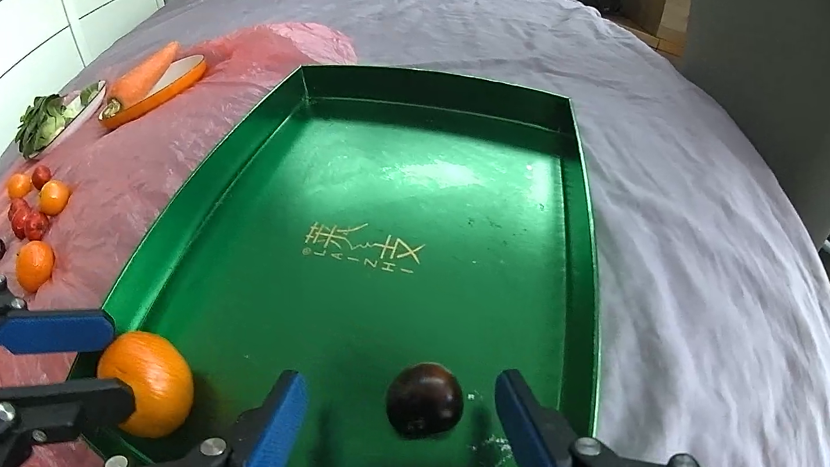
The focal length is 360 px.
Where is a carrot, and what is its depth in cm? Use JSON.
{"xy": [135, 84], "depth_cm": 31.3}
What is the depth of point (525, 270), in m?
0.171
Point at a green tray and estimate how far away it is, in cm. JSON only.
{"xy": [380, 221], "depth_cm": 19.1}
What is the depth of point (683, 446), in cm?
10.9
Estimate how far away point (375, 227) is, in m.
0.190
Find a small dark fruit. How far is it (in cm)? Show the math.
Pixel: (425, 394)
Edge pixels: (386, 409), (461, 390)
Span in pixels = √((461 − 386)² + (409 − 390)²) = 77 px
Actual span ≈ 2.7 cm
Distance = focal length × actual span / span in pixels = 360 × 2.7 / 77 = 12.6 cm
